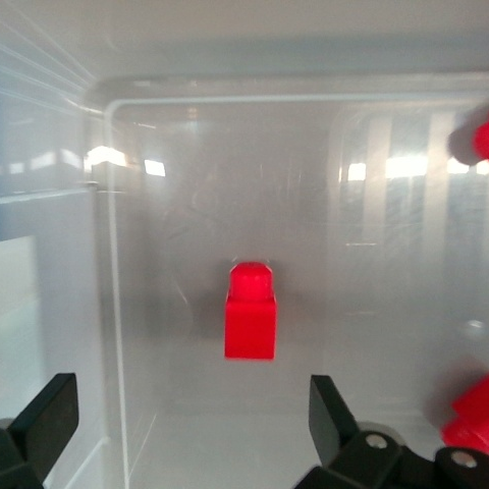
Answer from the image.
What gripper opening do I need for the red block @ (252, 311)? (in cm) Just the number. 3.1
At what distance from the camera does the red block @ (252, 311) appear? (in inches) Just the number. 9.2
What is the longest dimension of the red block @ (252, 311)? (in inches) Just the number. 2.4
